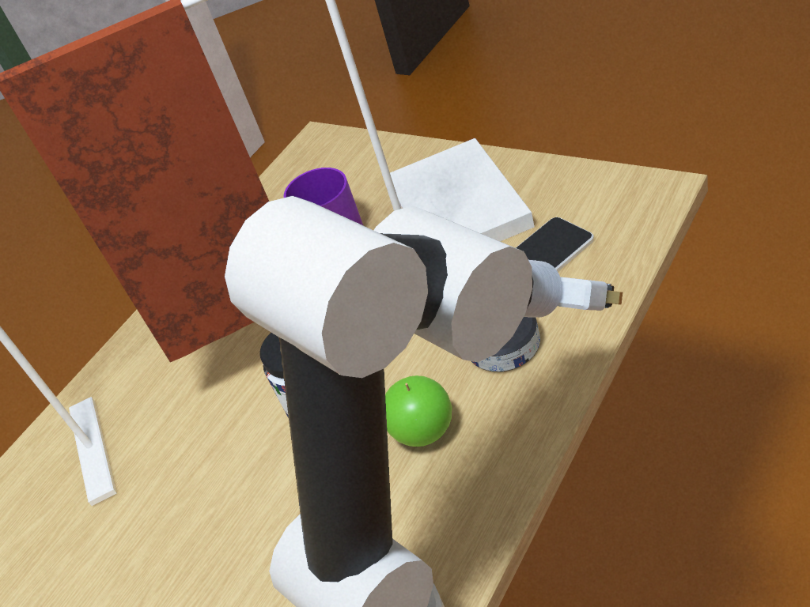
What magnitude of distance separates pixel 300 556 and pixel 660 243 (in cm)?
59.9

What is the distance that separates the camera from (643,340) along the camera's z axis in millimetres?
2084

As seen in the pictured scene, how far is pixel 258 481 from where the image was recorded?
101.4 centimetres

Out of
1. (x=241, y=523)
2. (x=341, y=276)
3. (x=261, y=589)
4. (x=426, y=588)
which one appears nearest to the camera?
(x=341, y=276)

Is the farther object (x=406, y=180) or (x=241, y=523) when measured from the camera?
(x=406, y=180)

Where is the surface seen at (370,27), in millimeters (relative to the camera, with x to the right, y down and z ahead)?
(-125, -1007, 3422)

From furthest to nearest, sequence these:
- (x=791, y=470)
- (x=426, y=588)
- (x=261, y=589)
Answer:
(x=791, y=470)
(x=261, y=589)
(x=426, y=588)

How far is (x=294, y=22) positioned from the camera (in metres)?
3.598

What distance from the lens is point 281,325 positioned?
1.982 feet

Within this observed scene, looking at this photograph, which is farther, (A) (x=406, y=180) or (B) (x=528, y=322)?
(A) (x=406, y=180)

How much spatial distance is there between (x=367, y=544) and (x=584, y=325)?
1.447ft

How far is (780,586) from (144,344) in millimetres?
1153

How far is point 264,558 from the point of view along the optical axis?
3.094ft

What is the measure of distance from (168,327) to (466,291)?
0.471 m

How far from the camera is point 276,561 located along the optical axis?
0.774 m

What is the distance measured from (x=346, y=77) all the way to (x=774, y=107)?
1.390 meters

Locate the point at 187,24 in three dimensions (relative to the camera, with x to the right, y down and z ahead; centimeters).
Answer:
(-19.7, -25.2, 85.0)

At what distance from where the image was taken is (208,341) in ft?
3.483

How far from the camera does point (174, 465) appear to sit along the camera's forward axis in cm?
105.9

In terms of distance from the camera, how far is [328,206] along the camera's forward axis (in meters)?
1.191

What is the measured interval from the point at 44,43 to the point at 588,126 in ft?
7.286

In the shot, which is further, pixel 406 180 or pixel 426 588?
pixel 406 180

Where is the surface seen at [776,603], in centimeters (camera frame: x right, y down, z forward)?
(63.5, 51.3, 160.7)
